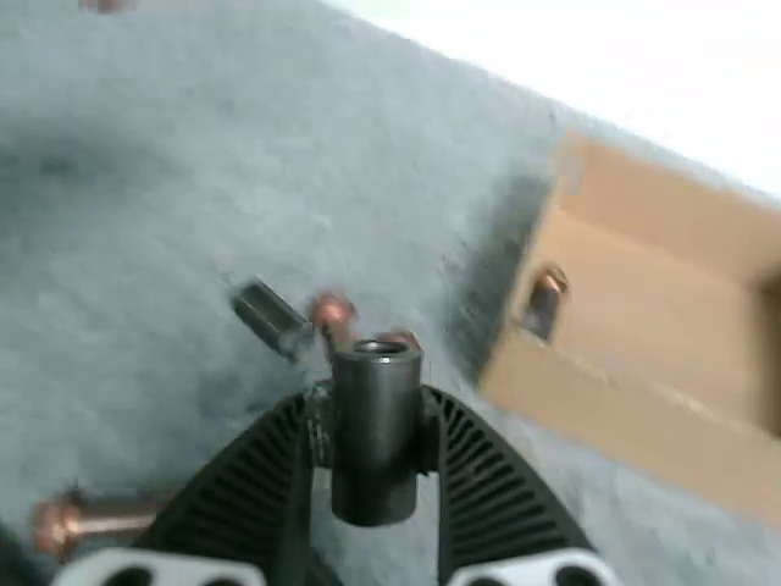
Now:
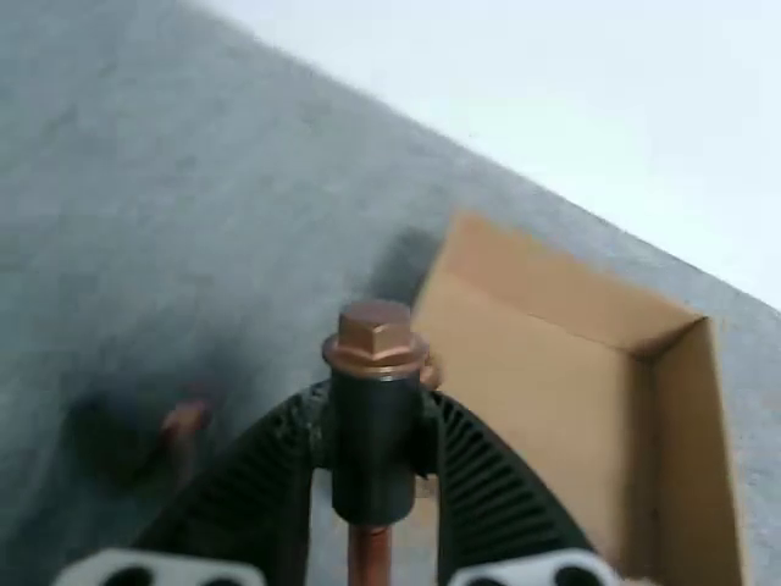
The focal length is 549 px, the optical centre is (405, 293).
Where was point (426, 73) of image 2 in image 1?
[524, 32]
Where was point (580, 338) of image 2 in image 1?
[699, 272]
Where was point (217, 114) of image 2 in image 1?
[328, 77]
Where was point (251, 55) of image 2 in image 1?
[354, 30]
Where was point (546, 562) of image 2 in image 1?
on the gripper
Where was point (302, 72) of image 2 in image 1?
[400, 43]
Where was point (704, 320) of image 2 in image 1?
out of view
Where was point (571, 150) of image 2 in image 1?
[677, 98]
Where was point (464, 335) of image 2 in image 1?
[579, 264]
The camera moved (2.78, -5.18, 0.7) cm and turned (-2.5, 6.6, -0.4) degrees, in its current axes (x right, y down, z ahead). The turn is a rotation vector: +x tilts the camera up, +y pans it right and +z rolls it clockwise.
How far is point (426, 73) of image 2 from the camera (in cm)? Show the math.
Match in image 1: (524, 32)
Lens distortion: small
Without the rotation = (524, 32) rotated by (2.5, -6.6, 0.4) degrees = (463, 8)
Disparity in y = 8 - 73 = -65 px
Pixels from centre = 8 - 293 = -285 px
Depth = (focal length * move down - pixels from centre * move ahead) / disparity = (549 * (-5.18) - (-285) * 0.7) / (-65) = (-2843.82 - (-199.5)) / (-65) = -2644.32 / (-65) = 40.7 cm
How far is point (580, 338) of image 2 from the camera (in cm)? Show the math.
Match in image 1: (699, 272)
Lens distortion: small
Without the rotation = (699, 272) rotated by (2.5, -6.6, 0.4) degrees = (623, 251)
Disparity in y = 251 - 338 = -87 px
Pixels from centre = 251 - 293 = -42 px
Depth = (focal length * move down - pixels from centre * move ahead) / disparity = (549 * (-5.18) - (-42) * 0.7) / (-87) = (-2843.82 - (-29.4)) / (-87) = -2814.42 / (-87) = 32.3 cm
